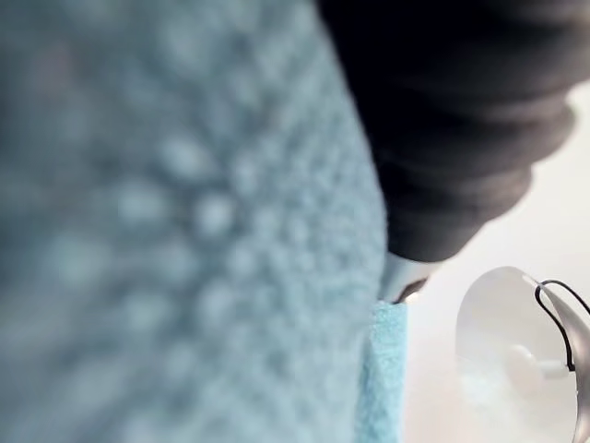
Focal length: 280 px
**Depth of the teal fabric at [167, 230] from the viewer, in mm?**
40 millimeters, roughly.

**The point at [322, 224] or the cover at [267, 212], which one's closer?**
The cover at [267, 212] is closer to the camera.

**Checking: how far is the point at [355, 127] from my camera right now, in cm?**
About 6.8 centimeters.

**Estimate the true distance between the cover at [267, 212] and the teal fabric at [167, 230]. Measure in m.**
Straight line: 0.017 meters.

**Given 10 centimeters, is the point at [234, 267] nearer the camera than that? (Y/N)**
Y

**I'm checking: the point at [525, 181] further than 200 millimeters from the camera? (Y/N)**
N

